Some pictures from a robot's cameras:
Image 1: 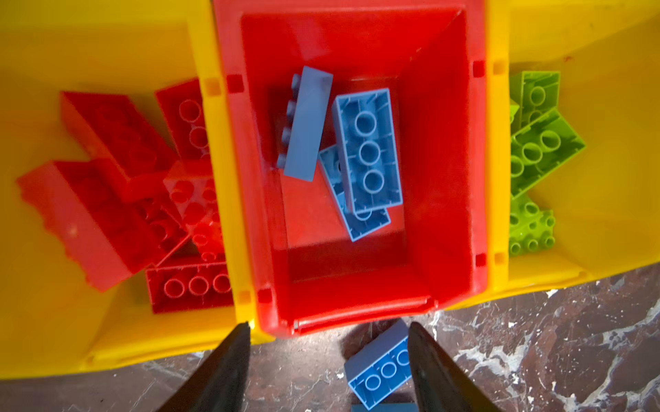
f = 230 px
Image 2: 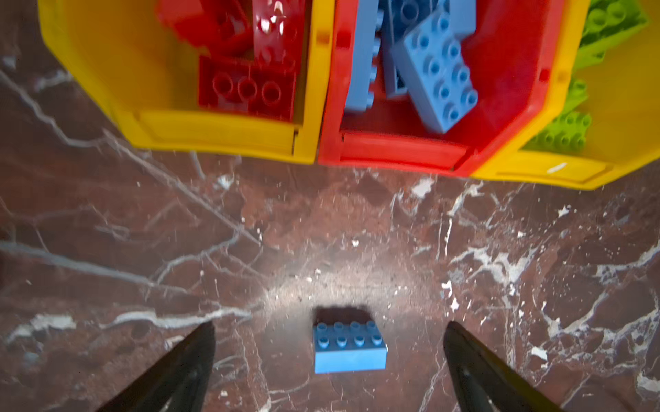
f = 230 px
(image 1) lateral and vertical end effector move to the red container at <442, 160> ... right by 7 cm, then up by 5 cm
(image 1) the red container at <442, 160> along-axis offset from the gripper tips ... 7 cm
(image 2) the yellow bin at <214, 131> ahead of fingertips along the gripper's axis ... 9 cm
